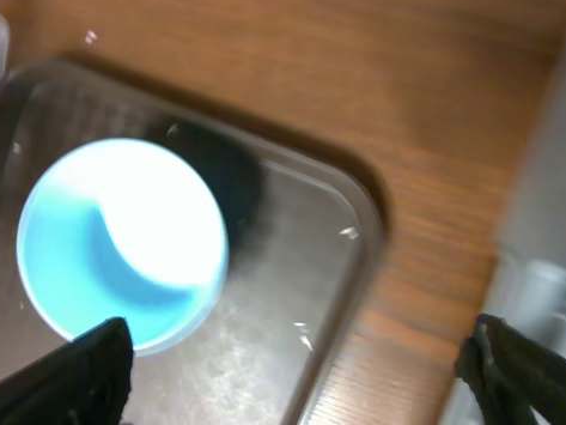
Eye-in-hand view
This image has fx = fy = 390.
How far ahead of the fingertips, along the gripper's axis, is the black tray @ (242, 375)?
About 12.1 centimeters, forward only.
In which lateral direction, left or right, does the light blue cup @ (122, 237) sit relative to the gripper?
For the light blue cup @ (122, 237), it's left.
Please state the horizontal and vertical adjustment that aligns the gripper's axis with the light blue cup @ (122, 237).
Shift 11.9 centimeters left and 5.9 centimeters down.
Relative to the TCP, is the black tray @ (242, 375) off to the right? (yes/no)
no
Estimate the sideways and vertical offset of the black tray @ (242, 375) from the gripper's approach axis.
Move the gripper 3.6 centimeters left and 14.3 centimeters down.
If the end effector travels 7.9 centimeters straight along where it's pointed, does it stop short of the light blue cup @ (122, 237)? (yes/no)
yes
